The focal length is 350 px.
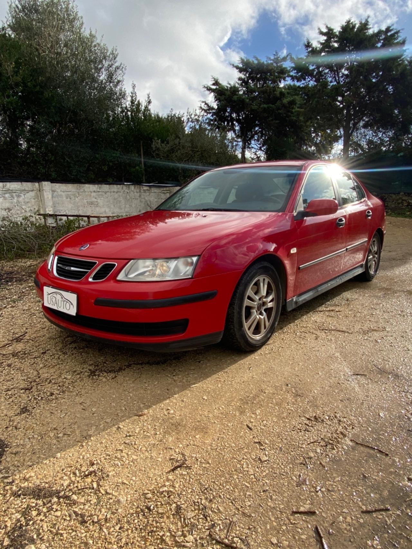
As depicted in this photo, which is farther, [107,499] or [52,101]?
[52,101]

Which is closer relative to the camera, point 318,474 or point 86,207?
point 318,474

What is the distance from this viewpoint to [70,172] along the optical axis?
465 inches

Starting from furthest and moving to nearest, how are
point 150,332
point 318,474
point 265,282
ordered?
point 265,282, point 150,332, point 318,474

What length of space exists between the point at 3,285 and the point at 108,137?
9.79m

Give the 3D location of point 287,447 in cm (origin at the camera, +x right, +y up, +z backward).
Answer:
(40, -84, -169)

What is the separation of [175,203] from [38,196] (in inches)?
200

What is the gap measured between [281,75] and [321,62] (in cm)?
239

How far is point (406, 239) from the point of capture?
927 cm

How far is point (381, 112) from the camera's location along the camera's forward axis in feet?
63.7

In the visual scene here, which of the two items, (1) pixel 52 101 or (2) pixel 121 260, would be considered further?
(1) pixel 52 101

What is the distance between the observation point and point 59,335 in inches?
117

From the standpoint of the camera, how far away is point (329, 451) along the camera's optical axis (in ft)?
5.47

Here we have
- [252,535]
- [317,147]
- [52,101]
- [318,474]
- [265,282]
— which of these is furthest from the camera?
[317,147]

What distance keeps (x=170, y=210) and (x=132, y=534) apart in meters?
2.65

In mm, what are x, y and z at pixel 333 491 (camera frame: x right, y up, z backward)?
(524, -893, -1444)

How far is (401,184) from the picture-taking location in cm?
1589

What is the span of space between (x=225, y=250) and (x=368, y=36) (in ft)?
77.0

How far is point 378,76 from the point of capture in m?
19.2

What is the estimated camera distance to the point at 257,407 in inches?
78.7

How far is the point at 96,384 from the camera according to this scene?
2.23 metres

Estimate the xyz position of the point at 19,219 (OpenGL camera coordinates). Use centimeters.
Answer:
(-369, 110, -695)

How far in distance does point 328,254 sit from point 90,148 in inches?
441
